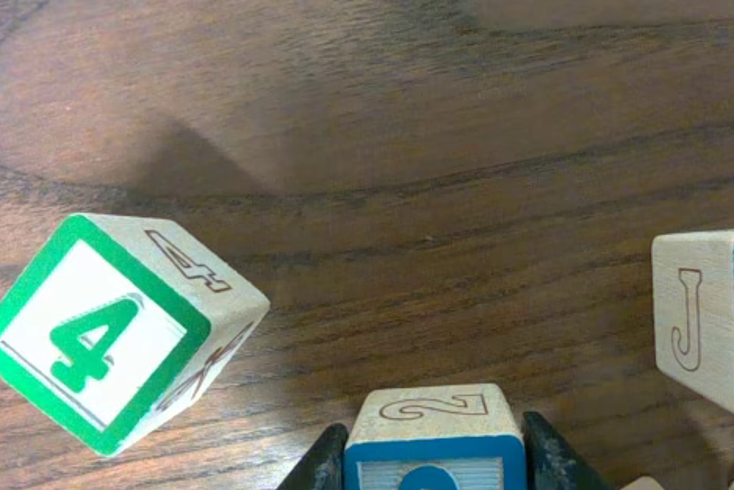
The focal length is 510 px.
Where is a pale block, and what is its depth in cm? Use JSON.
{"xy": [435, 486], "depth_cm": 8.0}
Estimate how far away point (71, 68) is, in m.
0.11
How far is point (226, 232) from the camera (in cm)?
11.0
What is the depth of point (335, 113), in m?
0.11
